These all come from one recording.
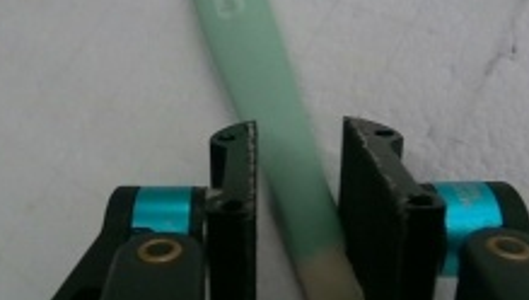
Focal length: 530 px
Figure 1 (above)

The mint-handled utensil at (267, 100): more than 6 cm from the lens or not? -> Yes
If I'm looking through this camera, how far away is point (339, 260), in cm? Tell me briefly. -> Approximately 9.3 cm.
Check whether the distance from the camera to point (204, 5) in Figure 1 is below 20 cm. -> Yes
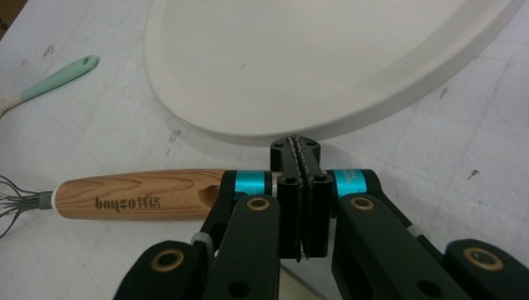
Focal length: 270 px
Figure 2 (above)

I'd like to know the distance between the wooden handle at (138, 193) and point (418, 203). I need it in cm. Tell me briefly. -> My estimate is 11.4 cm.
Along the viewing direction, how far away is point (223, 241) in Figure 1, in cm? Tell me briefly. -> It's roughly 7.1 cm from the lens.
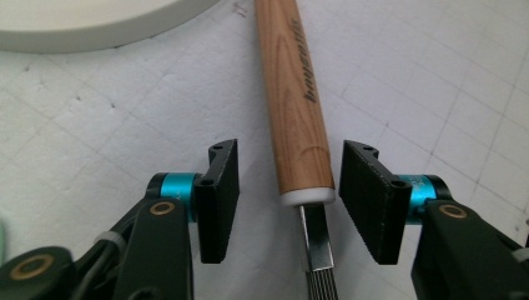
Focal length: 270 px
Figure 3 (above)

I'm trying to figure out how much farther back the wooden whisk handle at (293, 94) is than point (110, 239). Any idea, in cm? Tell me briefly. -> It's 3.6 cm farther away.
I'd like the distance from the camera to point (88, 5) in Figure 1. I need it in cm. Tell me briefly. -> Looks like 14.9 cm.
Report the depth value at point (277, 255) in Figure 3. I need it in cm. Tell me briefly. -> 10.3 cm or so.
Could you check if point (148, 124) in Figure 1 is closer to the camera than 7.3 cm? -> No
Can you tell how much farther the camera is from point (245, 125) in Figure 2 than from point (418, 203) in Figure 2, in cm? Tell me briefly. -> Looks like 2.9 cm.
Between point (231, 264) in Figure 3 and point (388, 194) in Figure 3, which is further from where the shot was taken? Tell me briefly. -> Point (231, 264) in Figure 3 is deeper.
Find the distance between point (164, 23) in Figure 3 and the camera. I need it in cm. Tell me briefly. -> It's about 12.0 cm away.
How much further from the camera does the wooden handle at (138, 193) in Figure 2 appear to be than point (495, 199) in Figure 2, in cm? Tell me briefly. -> That's about 4.4 cm.
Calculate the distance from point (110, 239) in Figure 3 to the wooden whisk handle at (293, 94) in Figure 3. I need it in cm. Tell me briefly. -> Looks like 7.1 cm.
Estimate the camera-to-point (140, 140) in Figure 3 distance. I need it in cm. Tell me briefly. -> I'd estimate 10.9 cm.
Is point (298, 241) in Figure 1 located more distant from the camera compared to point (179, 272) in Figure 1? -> Yes
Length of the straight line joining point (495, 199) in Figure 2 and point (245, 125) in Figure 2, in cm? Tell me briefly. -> Straight line: 8.9 cm.
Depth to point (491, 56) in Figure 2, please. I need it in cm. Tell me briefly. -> 9.3 cm.
